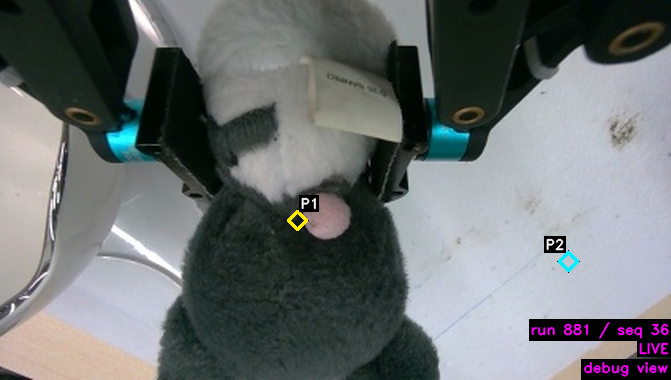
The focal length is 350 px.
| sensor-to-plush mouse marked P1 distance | 0.070 m |
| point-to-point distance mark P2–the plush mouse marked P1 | 0.271 m |
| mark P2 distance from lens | 0.261 m |
